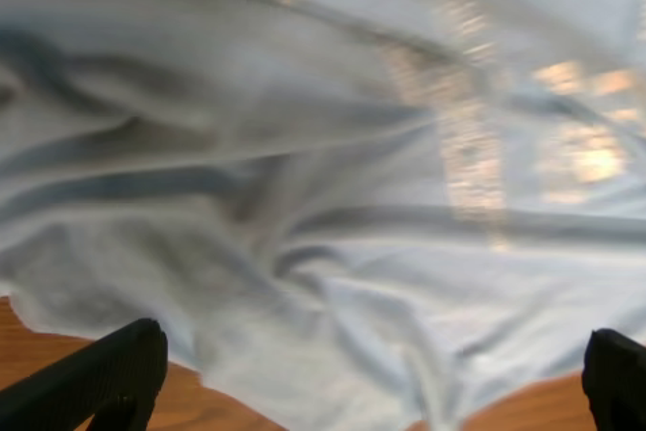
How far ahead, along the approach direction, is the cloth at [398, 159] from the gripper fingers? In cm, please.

11.1 centimeters.

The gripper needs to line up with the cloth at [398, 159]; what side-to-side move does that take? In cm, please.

Right 1.0 centimeters.

